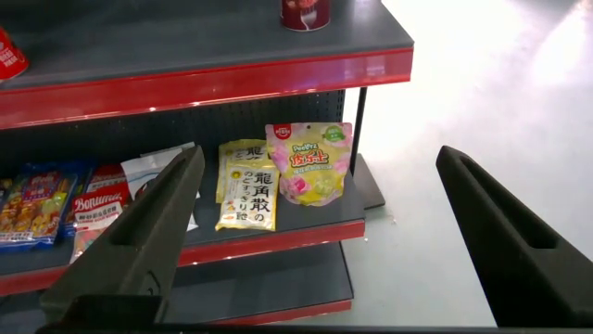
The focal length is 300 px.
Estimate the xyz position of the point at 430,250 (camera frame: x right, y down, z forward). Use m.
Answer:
(0.579, 0.347, 1.274)

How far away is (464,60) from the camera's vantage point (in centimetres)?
203.9

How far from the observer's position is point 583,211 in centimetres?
138.4

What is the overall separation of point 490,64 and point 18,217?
249.4 cm

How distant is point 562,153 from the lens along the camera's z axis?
159.8cm

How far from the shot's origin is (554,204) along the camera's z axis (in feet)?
4.627

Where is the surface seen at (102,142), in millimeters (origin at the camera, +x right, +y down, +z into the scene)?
(-511, -70, 821)

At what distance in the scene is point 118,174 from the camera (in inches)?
30.75

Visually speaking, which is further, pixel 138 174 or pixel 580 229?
pixel 580 229

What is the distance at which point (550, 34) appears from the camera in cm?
220.8

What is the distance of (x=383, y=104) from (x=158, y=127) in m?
1.373

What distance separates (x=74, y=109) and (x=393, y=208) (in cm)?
129.6

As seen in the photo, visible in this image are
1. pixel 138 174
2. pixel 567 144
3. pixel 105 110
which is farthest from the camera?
pixel 567 144

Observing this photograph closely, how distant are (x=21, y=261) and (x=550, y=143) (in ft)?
7.378

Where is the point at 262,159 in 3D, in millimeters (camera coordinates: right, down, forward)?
(-79, -24, 808)

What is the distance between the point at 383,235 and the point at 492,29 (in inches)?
77.02

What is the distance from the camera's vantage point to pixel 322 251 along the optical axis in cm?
110.6

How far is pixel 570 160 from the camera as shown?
5.137 feet

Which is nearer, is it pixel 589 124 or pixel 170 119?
pixel 170 119

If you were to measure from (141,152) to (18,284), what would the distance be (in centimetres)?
39.3

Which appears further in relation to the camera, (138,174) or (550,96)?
(550,96)

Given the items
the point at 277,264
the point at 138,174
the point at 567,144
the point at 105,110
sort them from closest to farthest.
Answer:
1. the point at 105,110
2. the point at 138,174
3. the point at 277,264
4. the point at 567,144

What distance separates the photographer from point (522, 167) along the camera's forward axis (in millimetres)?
1542
